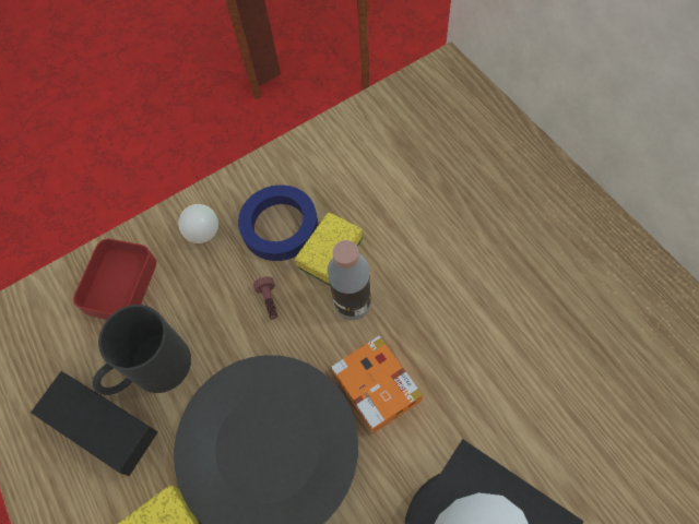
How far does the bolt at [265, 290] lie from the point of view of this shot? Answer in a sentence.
It's about 83.8 cm away.

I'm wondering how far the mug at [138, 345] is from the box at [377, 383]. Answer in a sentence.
It's about 32.9 cm.

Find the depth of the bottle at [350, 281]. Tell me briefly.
73.0 cm.

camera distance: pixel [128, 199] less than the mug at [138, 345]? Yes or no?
No

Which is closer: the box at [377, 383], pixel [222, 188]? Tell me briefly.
The box at [377, 383], it seems.

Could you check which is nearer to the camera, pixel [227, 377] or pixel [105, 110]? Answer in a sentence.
Pixel [227, 377] sits closer.

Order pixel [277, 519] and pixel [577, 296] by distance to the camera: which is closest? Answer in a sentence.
Pixel [277, 519] sits closer.

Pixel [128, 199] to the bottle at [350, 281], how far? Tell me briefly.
Close to 147.3 cm.

